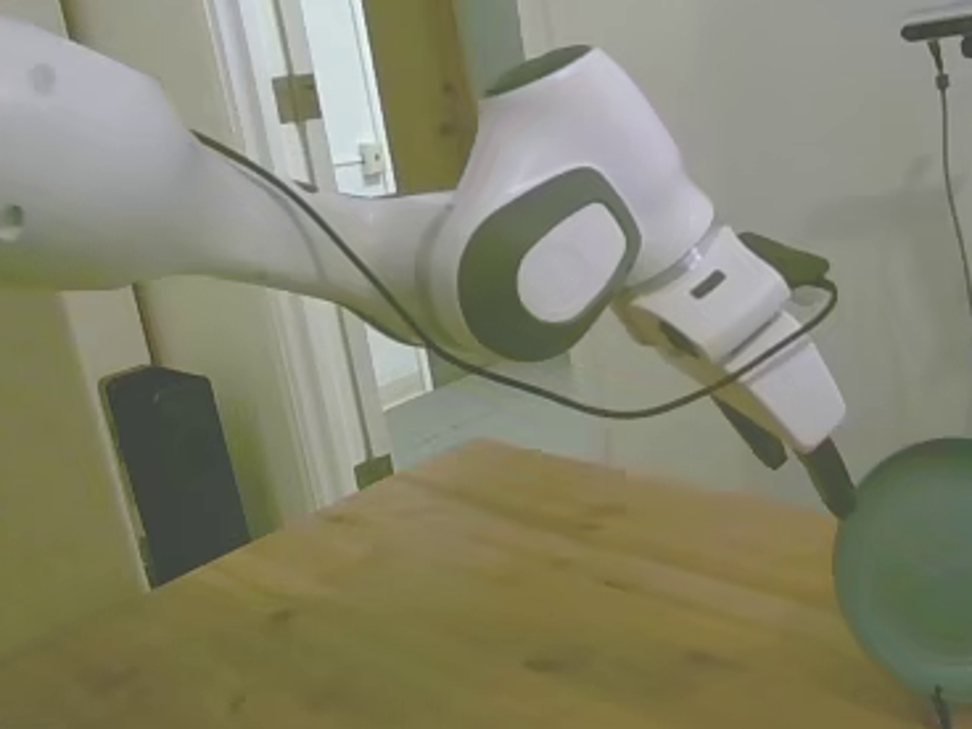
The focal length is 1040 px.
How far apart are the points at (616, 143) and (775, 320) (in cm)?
13.3
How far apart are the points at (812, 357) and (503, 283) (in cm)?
18.2
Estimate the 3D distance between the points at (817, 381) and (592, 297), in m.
0.140
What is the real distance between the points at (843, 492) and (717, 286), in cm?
18.5
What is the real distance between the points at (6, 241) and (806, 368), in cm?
39.2
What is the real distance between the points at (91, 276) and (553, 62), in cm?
25.4
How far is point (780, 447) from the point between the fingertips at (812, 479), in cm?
4.1
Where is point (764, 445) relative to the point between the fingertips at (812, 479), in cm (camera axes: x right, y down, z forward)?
-3.0, -2.1, 2.6
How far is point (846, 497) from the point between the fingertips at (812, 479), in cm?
4.9
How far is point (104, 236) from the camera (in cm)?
42.1
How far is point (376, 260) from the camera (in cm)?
60.6
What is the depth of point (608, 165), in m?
0.564
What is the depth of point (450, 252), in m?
0.533
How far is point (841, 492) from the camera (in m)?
0.680
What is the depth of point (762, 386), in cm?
57.8
